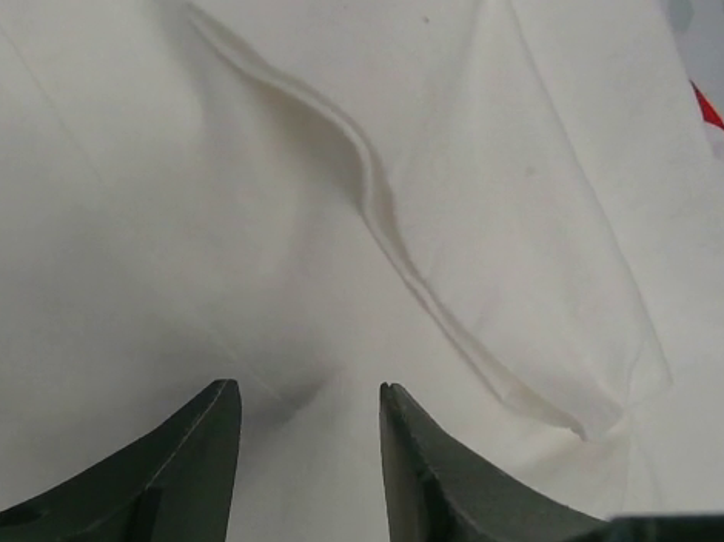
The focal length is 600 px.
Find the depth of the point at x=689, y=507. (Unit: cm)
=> 24.6 centimeters
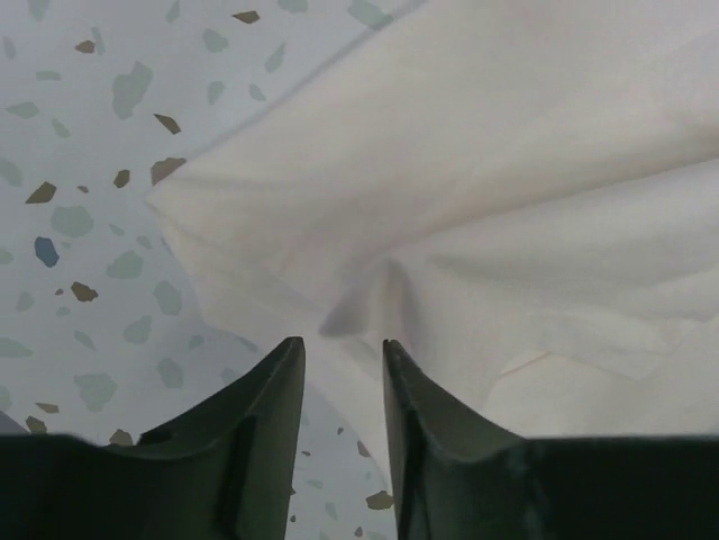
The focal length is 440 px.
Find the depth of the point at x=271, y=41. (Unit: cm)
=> 18.0 centimeters
